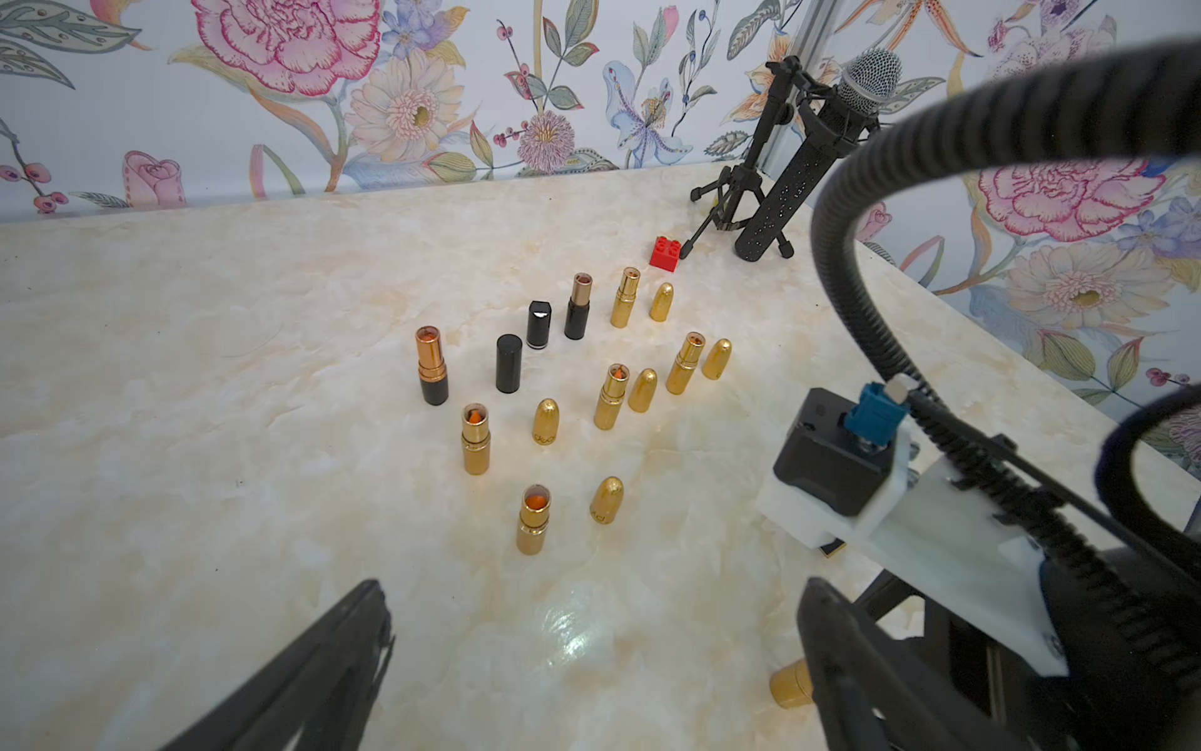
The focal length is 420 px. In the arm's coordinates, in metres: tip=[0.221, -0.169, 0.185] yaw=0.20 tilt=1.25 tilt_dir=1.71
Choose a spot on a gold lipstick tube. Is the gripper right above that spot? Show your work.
Gold lipstick tube: pixel (694, 342)
Spot straight below the gripper: (534, 717)
Offset right in the picture ≈ 0.110 m
Offset up in the picture ≈ 0.236 m
Picture right, in the arm's axes = (cos(yaw), sin(yaw)) = (cos(0.20), sin(0.20)) = (0.980, 0.199)
Picture up, in the arm's axes = (-sin(yaw), cos(yaw)) = (-0.199, 0.980)
Move = offset right × picture right + offset up × picture up = 0.110 × (0.980, 0.199) + 0.236 × (-0.199, 0.980) = (0.061, 0.253) m
New position = tip + move = (0.221, -0.169) + (0.061, 0.253) = (0.282, 0.084) m
Distance to move = √(0.061² + 0.253²) = 0.260 m
Lined up (within 0.02 m)? 0.260 ≥ 0.02, so no
